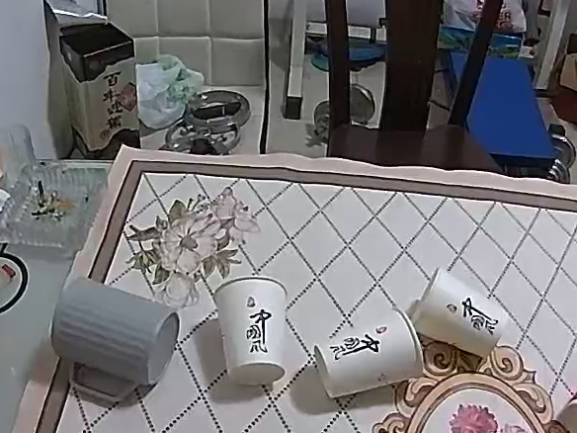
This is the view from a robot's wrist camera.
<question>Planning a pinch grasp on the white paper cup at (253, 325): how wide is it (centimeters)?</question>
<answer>6.1 centimeters</answer>
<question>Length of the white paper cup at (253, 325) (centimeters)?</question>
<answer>10.2 centimeters</answer>
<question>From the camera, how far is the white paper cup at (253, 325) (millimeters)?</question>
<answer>558 millimeters</answer>
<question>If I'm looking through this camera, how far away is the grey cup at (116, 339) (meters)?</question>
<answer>0.543 meters</answer>
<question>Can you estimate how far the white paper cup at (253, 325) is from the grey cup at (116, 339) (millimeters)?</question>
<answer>127 millimeters</answer>
